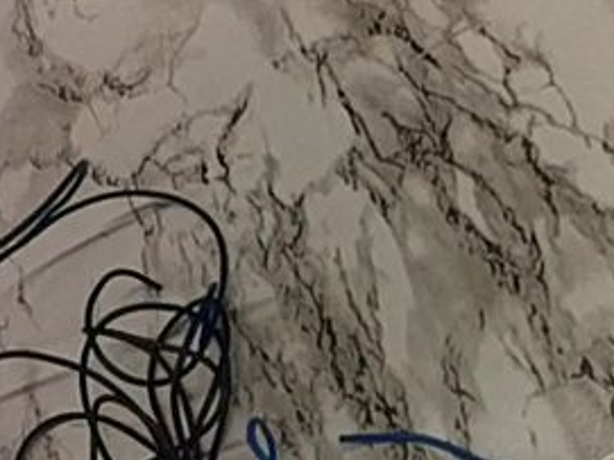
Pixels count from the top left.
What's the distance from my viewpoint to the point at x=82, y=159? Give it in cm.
Roughly 25.5 cm.
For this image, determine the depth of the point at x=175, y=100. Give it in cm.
I'd say 25.1 cm.
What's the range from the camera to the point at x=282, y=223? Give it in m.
0.222 m.
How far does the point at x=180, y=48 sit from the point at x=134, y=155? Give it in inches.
Estimated: 1.6 in.
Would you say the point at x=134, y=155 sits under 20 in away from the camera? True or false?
true
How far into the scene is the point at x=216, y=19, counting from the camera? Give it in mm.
Approximately 259 mm.
